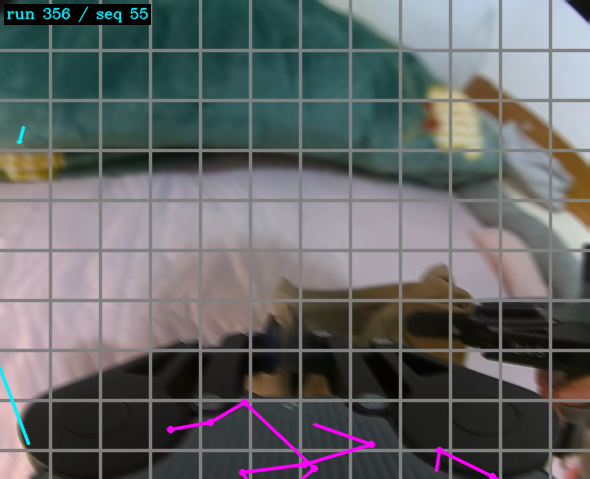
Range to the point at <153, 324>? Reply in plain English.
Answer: Depth: 21.5 cm.
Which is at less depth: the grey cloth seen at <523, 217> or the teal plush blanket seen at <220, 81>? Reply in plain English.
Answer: The teal plush blanket, by the look of it.
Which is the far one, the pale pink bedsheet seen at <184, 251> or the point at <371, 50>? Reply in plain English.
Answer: The point at <371, 50> is the more distant one.
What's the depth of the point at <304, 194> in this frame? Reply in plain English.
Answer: I'd estimate 42.5 cm.
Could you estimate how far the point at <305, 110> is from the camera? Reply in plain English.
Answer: Roughly 35.1 cm.
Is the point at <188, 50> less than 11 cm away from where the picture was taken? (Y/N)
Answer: N
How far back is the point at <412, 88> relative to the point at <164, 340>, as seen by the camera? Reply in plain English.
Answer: Roughly 23.5 cm.
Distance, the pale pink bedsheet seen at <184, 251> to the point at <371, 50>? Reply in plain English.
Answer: The distance is about 46.9 cm.
